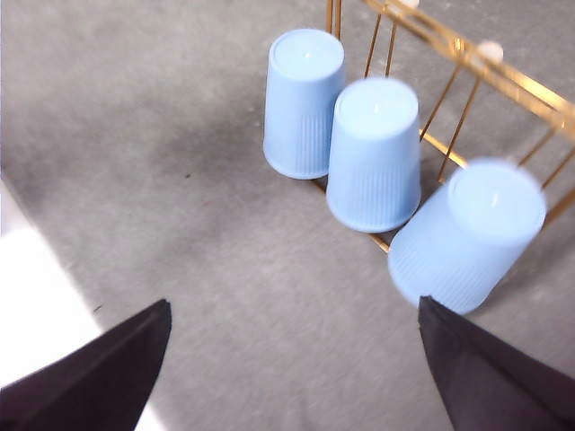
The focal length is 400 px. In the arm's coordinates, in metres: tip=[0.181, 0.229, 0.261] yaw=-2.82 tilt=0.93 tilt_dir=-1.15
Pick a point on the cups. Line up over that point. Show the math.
Cups: pixel (304, 89)
Going straight down, the gripper lands at: (332, 407)
Gap right in the image: about -0.005 m
Gap up in the image: about 0.194 m
Image right, in the arm's axes = (cos(yaw), sin(yaw)) = (cos(-2.82), sin(-2.82)) = (-0.949, -0.316)
Image up, in the arm's axes = (-sin(yaw), cos(yaw)) = (0.316, -0.949)
Move = gap right * image right + gap up * image up = -0.005 * (-0.949, -0.316) + 0.194 * (0.316, -0.949) = (0.066, -0.183) m
New position = tip + move = (0.181, 0.229) + (0.066, -0.183) = (0.247, 0.046) m
Distance to move = sqrt(0.066^2 + (-0.183)^2) = 0.195 m
Already lined up (within 0.02 m)? 0.195 >= 0.02, so no
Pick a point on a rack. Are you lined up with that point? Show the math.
Rack: pixel (504, 76)
Going straight down, the gripper lands at: (332, 407)
Gap right in the image: about 0.127 m
Gap up in the image: about 0.178 m
Image right, in the arm's axes = (cos(yaw), sin(yaw)) = (cos(-2.82), sin(-2.82)) = (-0.949, -0.316)
Image up, in the arm's axes = (-sin(yaw), cos(yaw)) = (0.316, -0.949)
Move = gap right * image right + gap up * image up = 0.127 * (-0.949, -0.316) + 0.178 * (0.316, -0.949) = (-0.064, -0.209) m
New position = tip + move = (0.181, 0.229) + (-0.064, -0.209) = (0.117, 0.020) m
Distance to move = sqrt((-0.064)^2 + (-0.209)^2) = 0.219 m
Lined up (within 0.02 m)? 0.219 >= 0.02, so no
